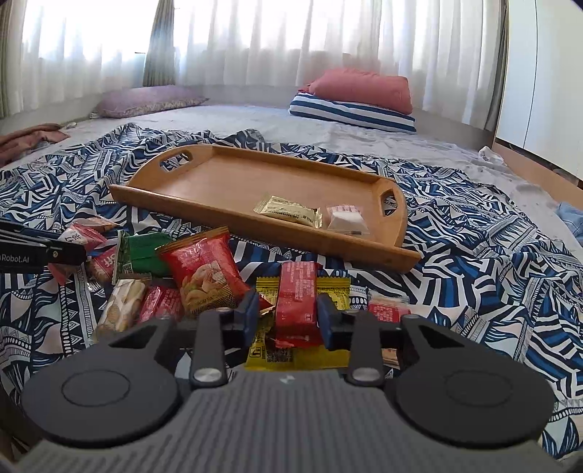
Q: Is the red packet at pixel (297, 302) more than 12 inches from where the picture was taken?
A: No.
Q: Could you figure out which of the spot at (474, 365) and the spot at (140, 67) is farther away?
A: The spot at (140, 67).
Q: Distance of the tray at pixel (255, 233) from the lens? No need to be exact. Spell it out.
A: Eleven inches.
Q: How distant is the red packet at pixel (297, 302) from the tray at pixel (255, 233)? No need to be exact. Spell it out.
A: Six inches.
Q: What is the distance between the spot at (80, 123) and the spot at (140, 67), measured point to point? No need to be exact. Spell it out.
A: Twenty-six inches.
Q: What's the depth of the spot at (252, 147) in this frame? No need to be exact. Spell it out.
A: Twenty-two inches.
